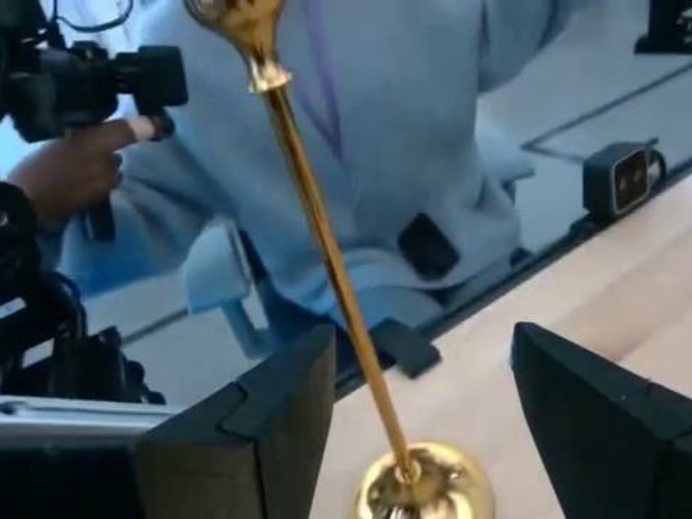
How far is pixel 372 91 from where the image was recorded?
1.930 ft

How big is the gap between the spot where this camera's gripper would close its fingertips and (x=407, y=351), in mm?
195

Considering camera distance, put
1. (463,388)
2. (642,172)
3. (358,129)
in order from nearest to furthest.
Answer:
(463,388)
(642,172)
(358,129)

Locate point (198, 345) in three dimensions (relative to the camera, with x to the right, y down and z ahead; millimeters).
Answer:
(-521, 305, 1689)

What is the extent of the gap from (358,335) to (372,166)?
0.515 metres

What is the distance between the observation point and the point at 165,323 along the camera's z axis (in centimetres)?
187.5

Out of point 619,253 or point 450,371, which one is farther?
point 619,253

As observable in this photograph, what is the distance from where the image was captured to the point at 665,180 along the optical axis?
0.387 m

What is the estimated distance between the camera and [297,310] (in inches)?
31.82

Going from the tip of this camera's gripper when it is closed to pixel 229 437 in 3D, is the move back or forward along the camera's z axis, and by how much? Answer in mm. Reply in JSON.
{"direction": "back", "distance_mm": 50}

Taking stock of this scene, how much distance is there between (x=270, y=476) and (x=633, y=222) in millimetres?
377

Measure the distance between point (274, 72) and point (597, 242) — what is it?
0.303 metres

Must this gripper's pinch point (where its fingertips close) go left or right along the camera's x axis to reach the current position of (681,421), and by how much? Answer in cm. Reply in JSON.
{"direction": "right", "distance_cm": 2.6}

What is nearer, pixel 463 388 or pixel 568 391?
pixel 568 391

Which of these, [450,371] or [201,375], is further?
[201,375]

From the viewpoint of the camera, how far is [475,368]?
27.8 centimetres

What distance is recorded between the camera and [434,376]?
282mm

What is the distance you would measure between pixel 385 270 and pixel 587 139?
2019mm

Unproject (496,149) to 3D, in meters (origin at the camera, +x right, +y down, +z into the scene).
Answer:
(0.272, -0.199, 0.821)

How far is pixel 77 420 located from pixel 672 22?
0.854 meters

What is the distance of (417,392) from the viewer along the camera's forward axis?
0.276 meters

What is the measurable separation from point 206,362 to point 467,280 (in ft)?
3.808

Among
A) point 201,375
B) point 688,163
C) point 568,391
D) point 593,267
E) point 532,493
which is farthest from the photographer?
point 201,375

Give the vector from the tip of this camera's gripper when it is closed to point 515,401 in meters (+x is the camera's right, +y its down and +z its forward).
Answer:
(0.075, 0.059, 0.142)

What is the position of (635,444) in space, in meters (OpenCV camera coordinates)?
(0.039, 0.025, 0.060)

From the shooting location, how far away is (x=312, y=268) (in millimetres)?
736

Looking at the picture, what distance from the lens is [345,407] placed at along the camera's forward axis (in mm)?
283
